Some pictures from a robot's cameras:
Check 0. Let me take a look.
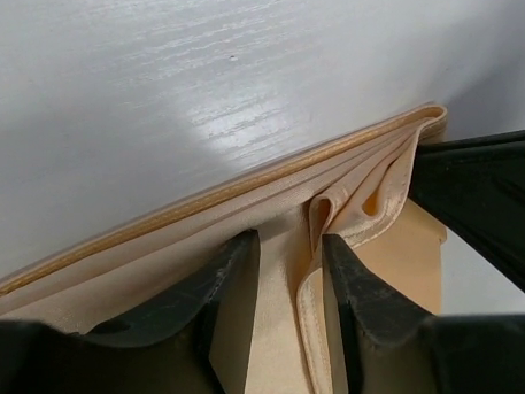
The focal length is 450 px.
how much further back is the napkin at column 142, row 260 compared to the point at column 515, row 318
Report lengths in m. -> 0.106
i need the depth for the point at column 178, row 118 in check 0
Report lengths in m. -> 0.130
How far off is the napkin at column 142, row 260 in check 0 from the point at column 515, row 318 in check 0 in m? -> 0.119
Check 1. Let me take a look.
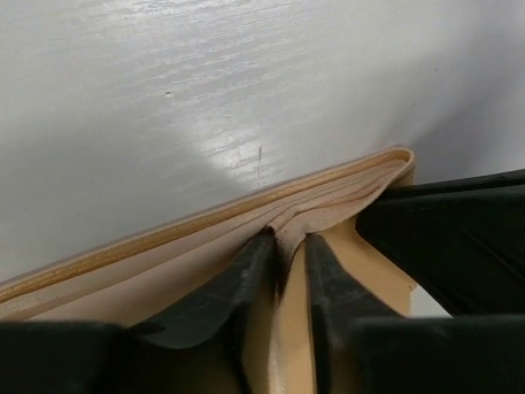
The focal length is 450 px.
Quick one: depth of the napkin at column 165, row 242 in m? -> 0.137
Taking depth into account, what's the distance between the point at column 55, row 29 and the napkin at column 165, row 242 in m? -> 0.063
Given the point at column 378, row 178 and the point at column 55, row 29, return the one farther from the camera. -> point at column 378, row 178
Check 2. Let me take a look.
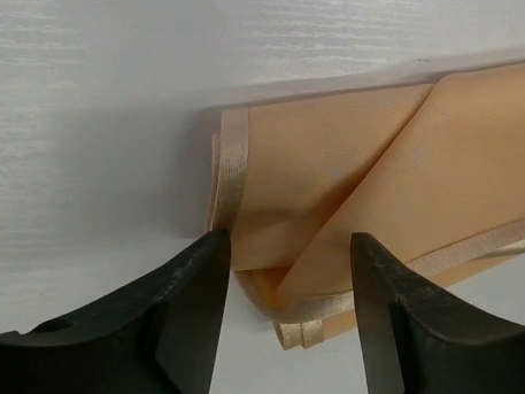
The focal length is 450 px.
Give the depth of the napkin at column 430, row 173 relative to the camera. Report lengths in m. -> 0.164
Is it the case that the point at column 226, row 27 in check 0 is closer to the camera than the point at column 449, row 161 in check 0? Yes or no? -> Yes
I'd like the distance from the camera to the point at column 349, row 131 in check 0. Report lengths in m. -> 0.160
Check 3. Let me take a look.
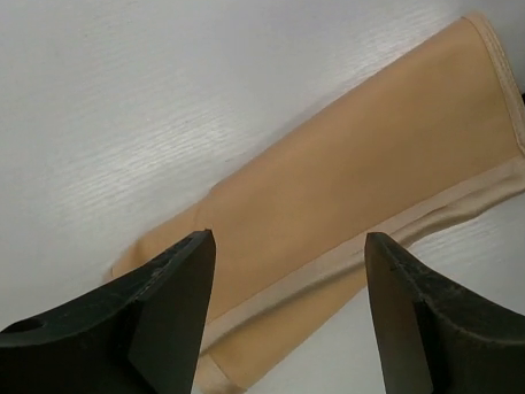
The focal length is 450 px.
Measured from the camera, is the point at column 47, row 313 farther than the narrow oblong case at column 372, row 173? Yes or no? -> No
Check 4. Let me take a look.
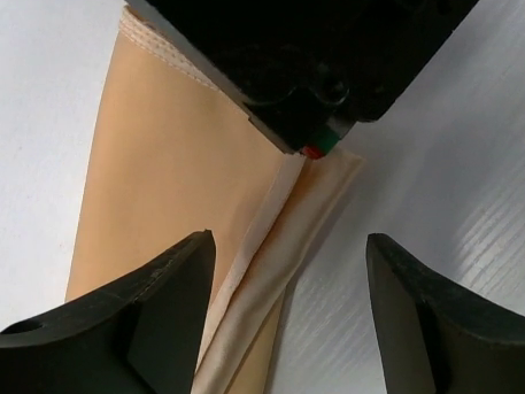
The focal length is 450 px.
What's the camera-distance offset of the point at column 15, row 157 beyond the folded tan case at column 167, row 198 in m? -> 0.046
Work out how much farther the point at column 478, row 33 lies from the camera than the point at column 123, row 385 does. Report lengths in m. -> 0.067
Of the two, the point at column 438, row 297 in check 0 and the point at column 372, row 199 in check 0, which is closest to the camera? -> point at column 372, row 199 in check 0
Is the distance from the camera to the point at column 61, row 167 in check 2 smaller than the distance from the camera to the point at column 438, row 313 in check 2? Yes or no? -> No
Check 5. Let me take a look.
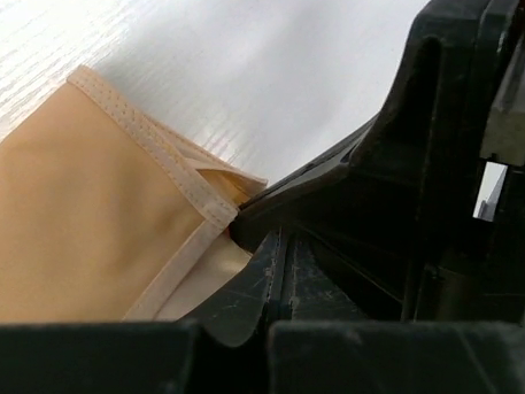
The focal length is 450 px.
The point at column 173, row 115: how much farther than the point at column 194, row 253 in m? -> 0.036
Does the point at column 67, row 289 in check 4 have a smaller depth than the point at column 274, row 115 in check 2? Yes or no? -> No
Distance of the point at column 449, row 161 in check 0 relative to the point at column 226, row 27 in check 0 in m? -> 0.085
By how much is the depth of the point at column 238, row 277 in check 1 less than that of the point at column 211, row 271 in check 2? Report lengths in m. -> 0.035
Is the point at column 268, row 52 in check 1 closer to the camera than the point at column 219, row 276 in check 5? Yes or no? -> Yes
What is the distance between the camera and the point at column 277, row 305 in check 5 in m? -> 0.087
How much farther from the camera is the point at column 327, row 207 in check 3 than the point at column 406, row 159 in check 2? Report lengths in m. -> 0.081
